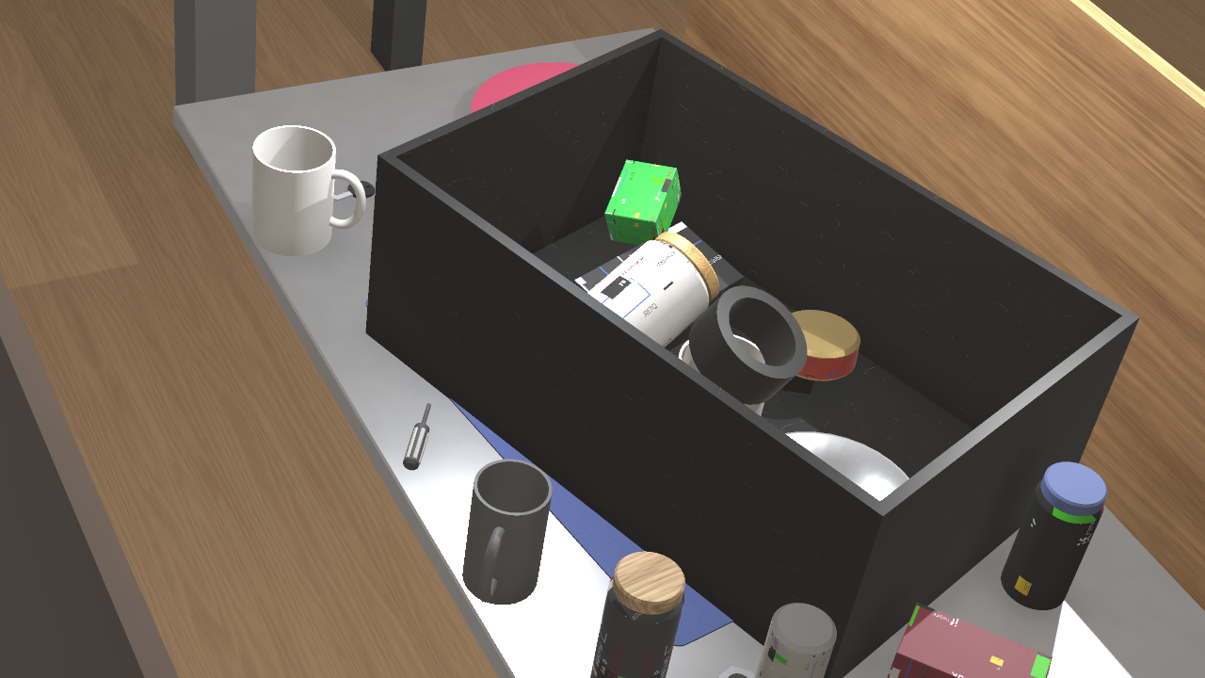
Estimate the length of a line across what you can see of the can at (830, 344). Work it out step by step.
True size ≈ 5.6 cm
Opposite edges: (806, 346), (860, 342)
Size in pixels = √((860 − 806)² + (346 − 342)²) = 54 px
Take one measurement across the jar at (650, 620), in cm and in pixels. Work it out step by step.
True size ≈ 5.9 cm
Opposite edges: (604, 611), (677, 626)
Size in pixels = √((677 − 604)² + (626 − 611)²) = 75 px
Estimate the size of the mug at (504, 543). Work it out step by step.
True size ≈ 12.9 cm
Opposite edges: (496, 604), (516, 459)
Size in pixels = √((516 − 496)² + (604 − 459)²) = 146 px
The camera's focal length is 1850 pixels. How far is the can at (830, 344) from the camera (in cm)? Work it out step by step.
Depth = focal length × true size / size in pixels = 1850 × 5.6 / 54 = 191.9 cm
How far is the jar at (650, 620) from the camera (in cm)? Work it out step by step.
Depth = focal length × true size / size in pixels = 1850 × 5.9 / 75 = 145.5 cm
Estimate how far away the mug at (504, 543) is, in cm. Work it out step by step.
Depth = focal length × true size / size in pixels = 1850 × 12.9 / 146 = 163.5 cm
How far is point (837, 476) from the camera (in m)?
1.478
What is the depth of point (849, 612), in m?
1.524
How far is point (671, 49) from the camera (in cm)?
195.8
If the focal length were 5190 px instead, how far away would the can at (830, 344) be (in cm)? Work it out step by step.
Depth = focal length × true size / size in pixels = 5190 × 5.6 / 54 = 538.2 cm
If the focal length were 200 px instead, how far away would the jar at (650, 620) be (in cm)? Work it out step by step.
Depth = focal length × true size / size in pixels = 200 × 5.9 / 75 = 15.7 cm
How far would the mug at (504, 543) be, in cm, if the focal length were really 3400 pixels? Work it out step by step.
Depth = focal length × true size / size in pixels = 3400 × 12.9 / 146 = 300.4 cm
